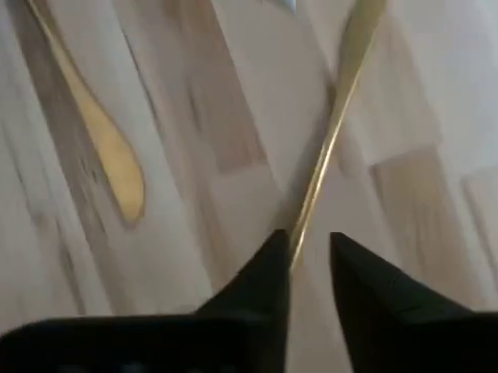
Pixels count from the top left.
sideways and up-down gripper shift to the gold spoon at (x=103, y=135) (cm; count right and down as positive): [-9, -2]
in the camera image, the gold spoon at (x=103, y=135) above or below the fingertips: above
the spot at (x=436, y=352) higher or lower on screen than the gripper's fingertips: lower
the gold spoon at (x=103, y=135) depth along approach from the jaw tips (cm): 6
